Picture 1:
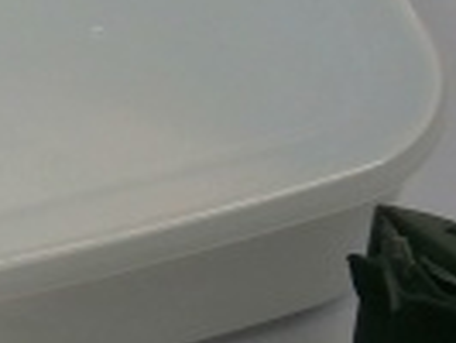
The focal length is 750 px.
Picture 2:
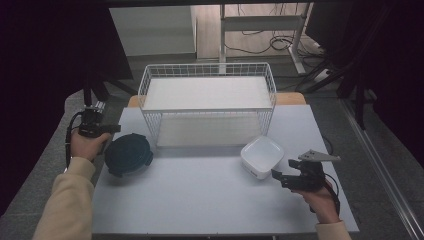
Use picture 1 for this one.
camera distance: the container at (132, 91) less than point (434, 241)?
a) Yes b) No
b) No
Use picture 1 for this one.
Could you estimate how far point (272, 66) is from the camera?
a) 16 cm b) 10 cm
a) 16 cm
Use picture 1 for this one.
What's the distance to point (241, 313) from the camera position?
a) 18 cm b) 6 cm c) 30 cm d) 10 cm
a) 18 cm
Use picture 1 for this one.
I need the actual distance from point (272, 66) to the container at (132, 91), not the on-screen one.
3 cm
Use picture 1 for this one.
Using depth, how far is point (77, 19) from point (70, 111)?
3 cm
